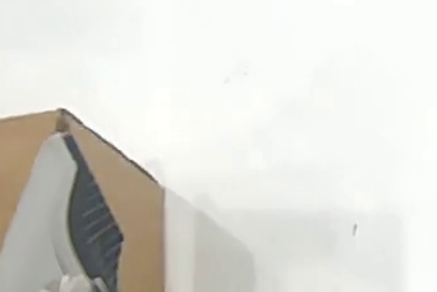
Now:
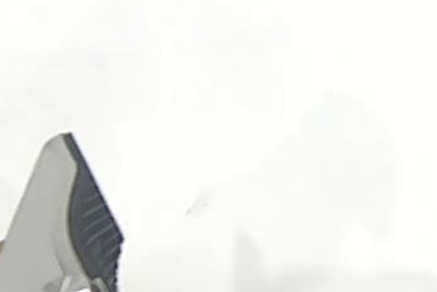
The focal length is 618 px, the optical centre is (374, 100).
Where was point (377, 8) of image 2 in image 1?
out of view
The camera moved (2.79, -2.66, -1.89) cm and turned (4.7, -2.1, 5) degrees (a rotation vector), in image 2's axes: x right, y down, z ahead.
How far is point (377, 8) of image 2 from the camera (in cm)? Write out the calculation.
Same point in image 1: out of view, so can't triangulate
Depth by eye ≈ 30.9 cm
